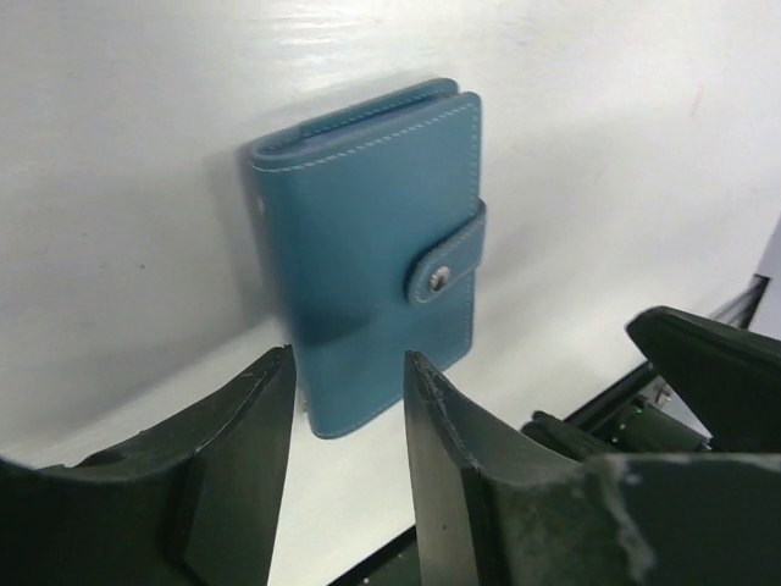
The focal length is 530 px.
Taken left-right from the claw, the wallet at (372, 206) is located 0.6 centimetres to the right.
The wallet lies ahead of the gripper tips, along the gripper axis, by 3.2 centimetres.
